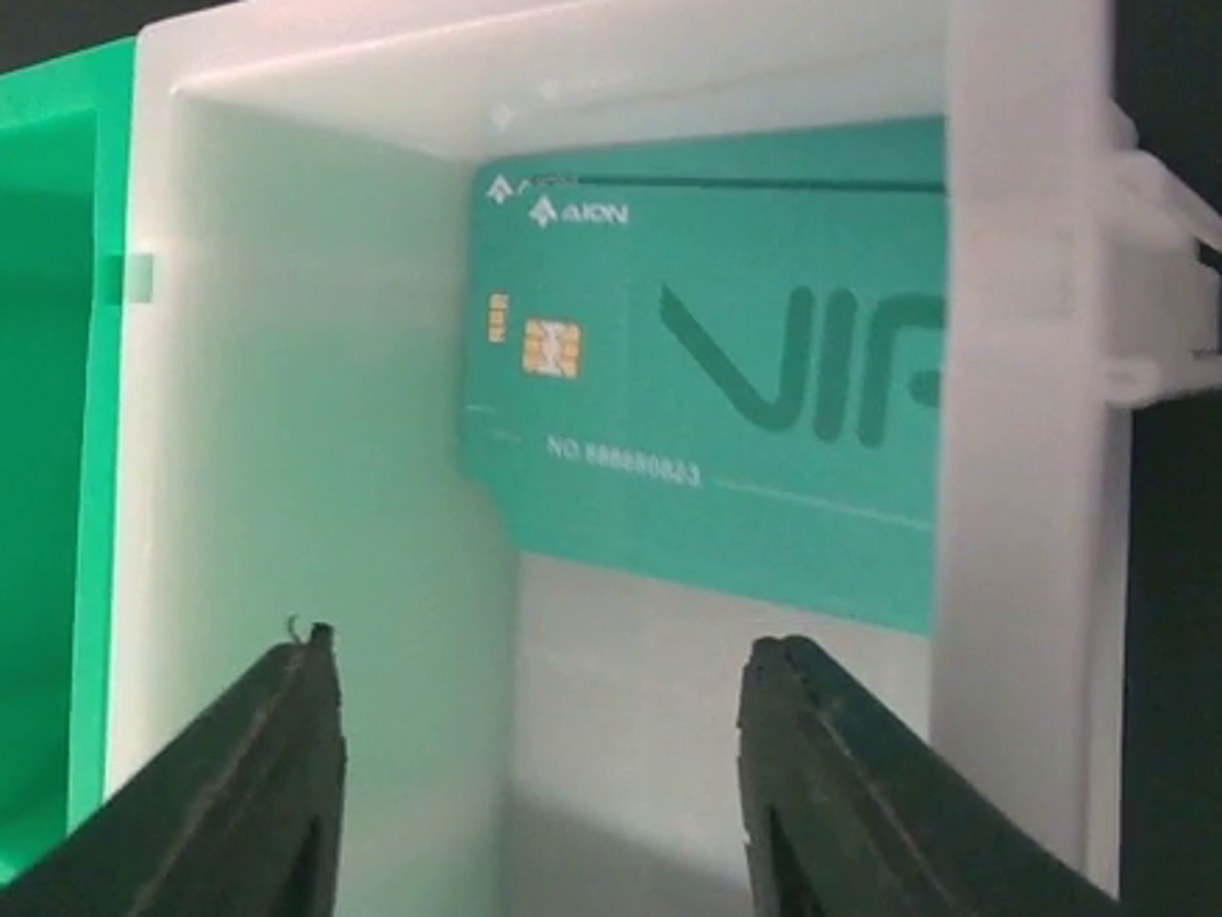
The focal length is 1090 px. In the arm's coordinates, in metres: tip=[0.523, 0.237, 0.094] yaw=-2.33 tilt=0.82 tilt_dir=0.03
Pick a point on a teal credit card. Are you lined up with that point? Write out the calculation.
Teal credit card: pixel (704, 395)
Spot straight below the gripper: (830, 595)
Offset right in the image: about -0.017 m
Offset up in the image: about 0.027 m
Image right, in the arm's axes = (cos(yaw), sin(yaw)) = (cos(-2.33), sin(-2.33)) = (-0.688, -0.725)
Image up, in the arm's axes = (-sin(yaw), cos(yaw)) = (0.725, -0.688)
Move = offset right * image right + offset up * image up = -0.017 * (-0.688, -0.725) + 0.027 * (0.725, -0.688) = (0.031, -0.006) m
Goal = tip + move = (0.523, 0.237) + (0.031, -0.006) = (0.554, 0.231) m
Length of the move = sqrt(0.031^2 + (-0.006)^2) = 0.032 m
Lined up (within 0.02 m)? 0.032 >= 0.02, so no
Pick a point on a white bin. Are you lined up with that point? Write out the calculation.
White bin: pixel (542, 748)
Spot straight below the gripper: (830, 595)
Offset right in the image: about -0.062 m
Offset up in the image: about -0.036 m
Image right, in the arm's axes = (cos(yaw), sin(yaw)) = (cos(-2.33), sin(-2.33)) = (-0.688, -0.725)
Image up, in the arm's axes = (-sin(yaw), cos(yaw)) = (0.725, -0.688)
Move = offset right * image right + offset up * image up = -0.062 * (-0.688, -0.725) + (-0.036) * (0.725, -0.688) = (0.017, 0.070) m
Goal = tip + move = (0.523, 0.237) + (0.017, 0.070) = (0.540, 0.307) m
Length of the move = sqrt(0.017^2 + 0.070^2) = 0.072 m
Lined up (within 0.02 m)? 0.072 >= 0.02, so no
